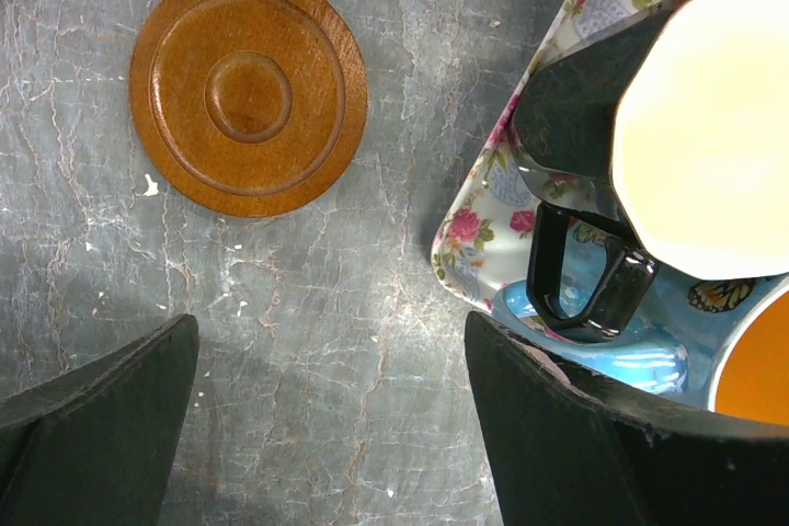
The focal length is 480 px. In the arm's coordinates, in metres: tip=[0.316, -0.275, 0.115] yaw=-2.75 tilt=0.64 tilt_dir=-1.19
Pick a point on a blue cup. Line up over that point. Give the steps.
Blue cup: pixel (667, 351)
Spot straight below the gripper: (330, 252)
Offset right in the picture ≈ 0.110 m
Offset up in the picture ≈ -0.012 m
Picture right, in the arm's axes = (cos(yaw), sin(yaw)) = (cos(-2.75), sin(-2.75)) = (-0.924, -0.382)
Picture up, in the arm's axes = (-sin(yaw), cos(yaw)) = (0.382, -0.924)
Move = offset right · picture right + offset up · picture up = 0.110 · (-0.924, -0.382) + (-0.012) · (0.382, -0.924) = (-0.106, -0.031) m
New position = tip + move = (0.316, -0.275) + (-0.106, -0.031) = (0.210, -0.306) m
Length of the move = √((-0.106)² + (-0.031)²) = 0.110 m
Lined up before the move (within 0.02 m)? 0.110 ≥ 0.02, so no
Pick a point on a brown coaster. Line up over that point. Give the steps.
Brown coaster: pixel (248, 73)
Spot straight below the gripper: (330, 252)
Offset right in the picture ≈ -0.037 m
Offset up in the picture ≈ 0.087 m
Picture right, in the arm's axes = (cos(yaw), sin(yaw)) = (cos(-2.75), sin(-2.75)) = (-0.924, -0.382)
Picture up, in the arm's axes = (-sin(yaw), cos(yaw)) = (0.382, -0.924)
Move = offset right · picture right + offset up · picture up = -0.037 · (-0.924, -0.382) + 0.087 · (0.382, -0.924) = (0.067, -0.066) m
New position = tip + move = (0.316, -0.275) + (0.067, -0.066) = (0.383, -0.341) m
Length of the move = √(0.067² + (-0.066)²) = 0.094 m
Lined up before the move (within 0.02 m)? 0.094 ≥ 0.02, so no
